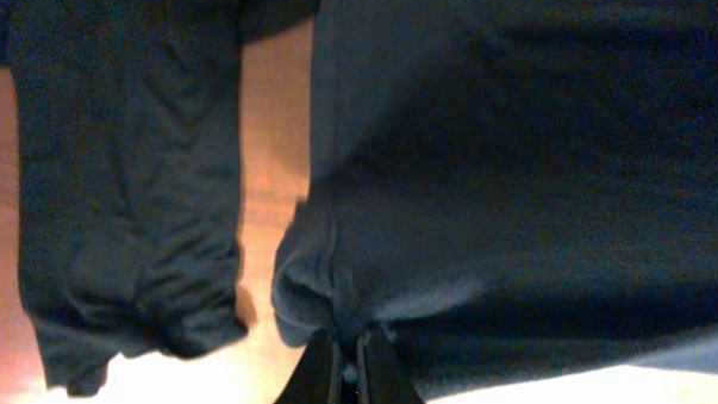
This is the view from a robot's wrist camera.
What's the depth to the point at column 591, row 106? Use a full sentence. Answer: Relative to the camera, the point at column 591, row 106 sits at a depth of 345 mm.
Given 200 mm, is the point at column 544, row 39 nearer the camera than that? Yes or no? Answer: no
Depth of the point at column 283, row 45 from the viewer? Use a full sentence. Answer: Seen from the camera, the point at column 283, row 45 lies at a depth of 351 mm.
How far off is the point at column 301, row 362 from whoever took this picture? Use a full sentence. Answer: The point at column 301, row 362 is at a depth of 69 mm.
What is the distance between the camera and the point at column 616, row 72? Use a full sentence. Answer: From the viewpoint of this photo, the point at column 616, row 72 is 341 mm away.
